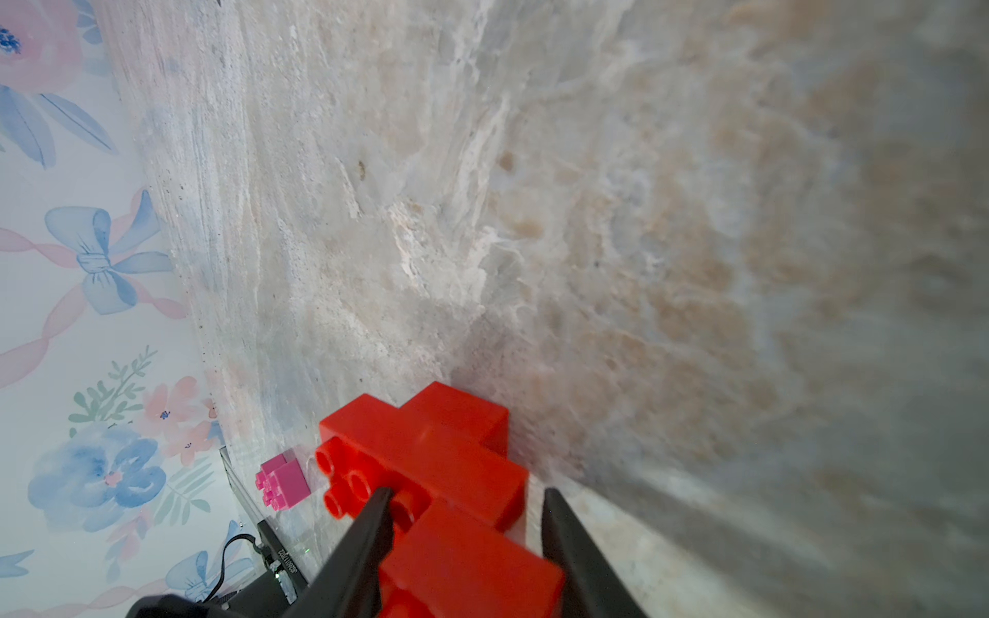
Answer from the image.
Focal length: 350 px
Is the longer red lego brick @ [455, 571] less than 0.5 inches from where the fingers end? -> No.
